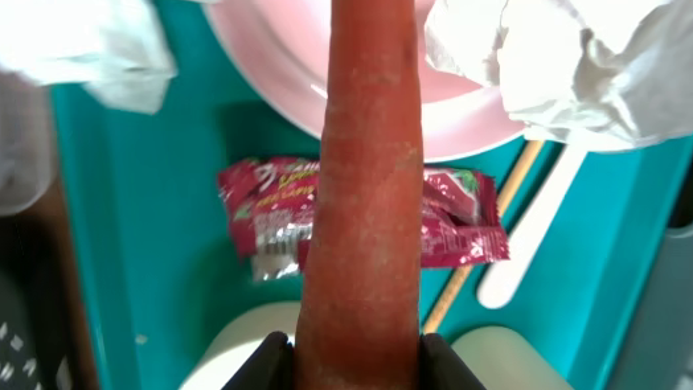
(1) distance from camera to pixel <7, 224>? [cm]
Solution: 20.2 cm
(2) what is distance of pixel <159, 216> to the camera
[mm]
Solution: 215 mm
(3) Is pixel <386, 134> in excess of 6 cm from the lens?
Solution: yes
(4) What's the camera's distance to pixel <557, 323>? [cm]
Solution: 26.4 cm
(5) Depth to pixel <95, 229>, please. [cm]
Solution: 20.5 cm
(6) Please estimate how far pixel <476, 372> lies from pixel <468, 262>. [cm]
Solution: 6.4 cm
